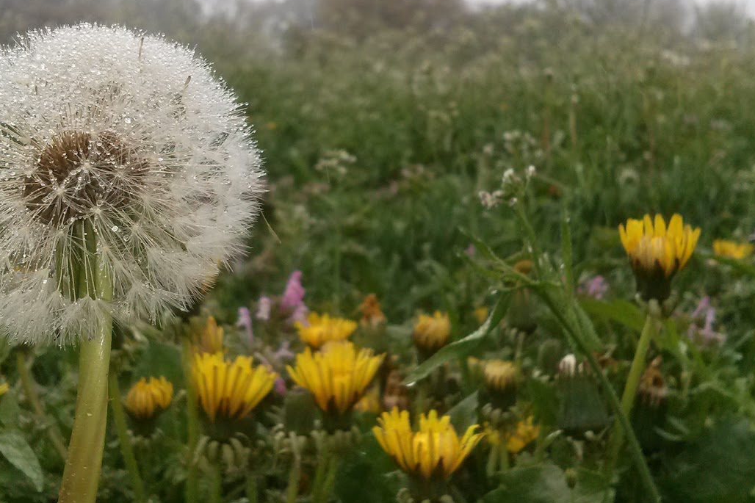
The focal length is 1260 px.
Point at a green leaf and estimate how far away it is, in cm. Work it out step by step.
Location: (461, 343)
Edges: (407, 385), (511, 298)
Size in pixels = sqrt((511 - 407)^2 + (385 - 298)^2) = 136 px
Actual size ≈ 3.5 cm
Distance = focal length * actual size / size in pixels = 1260 * 3.5 / 136 = 32.4 cm
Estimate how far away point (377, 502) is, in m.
0.40
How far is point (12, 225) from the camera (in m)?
0.31
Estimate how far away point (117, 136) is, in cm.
31.4
